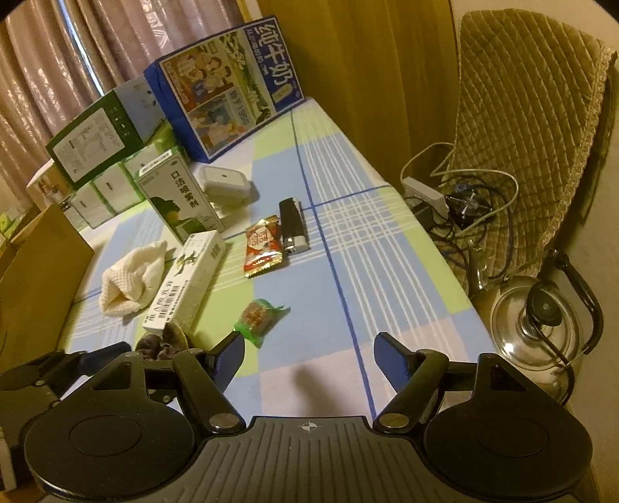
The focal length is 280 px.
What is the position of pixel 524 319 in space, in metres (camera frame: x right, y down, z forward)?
(0.281, 0.066, 0.297)

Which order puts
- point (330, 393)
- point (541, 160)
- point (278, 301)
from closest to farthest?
point (330, 393), point (278, 301), point (541, 160)

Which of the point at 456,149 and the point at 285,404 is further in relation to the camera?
the point at 456,149

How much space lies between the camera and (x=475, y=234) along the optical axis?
24.91 inches

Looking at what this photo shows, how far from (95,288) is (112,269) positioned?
14.0 centimetres

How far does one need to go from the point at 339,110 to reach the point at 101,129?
0.560 metres

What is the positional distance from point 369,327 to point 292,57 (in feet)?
2.094

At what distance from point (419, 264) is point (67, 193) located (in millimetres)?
689

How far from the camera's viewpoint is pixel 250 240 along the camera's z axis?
0.294 meters

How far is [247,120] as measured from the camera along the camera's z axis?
513 millimetres

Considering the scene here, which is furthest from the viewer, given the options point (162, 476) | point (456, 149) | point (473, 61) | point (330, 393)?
point (456, 149)

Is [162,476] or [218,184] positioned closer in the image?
[162,476]

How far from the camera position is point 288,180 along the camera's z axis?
37.5cm

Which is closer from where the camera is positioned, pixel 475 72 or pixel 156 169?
pixel 156 169

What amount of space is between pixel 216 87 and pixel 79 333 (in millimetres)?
468

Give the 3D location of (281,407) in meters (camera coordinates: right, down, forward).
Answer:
(-0.018, 0.097, 0.186)

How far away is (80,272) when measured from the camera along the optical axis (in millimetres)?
390

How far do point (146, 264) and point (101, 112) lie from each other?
32.1 centimetres

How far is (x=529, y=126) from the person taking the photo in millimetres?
408

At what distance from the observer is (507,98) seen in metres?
0.437

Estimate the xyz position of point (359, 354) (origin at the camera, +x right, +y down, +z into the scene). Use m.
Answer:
(0.036, 0.061, 0.197)

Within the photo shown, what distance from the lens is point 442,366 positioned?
0.269 ft

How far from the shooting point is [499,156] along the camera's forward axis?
542 mm
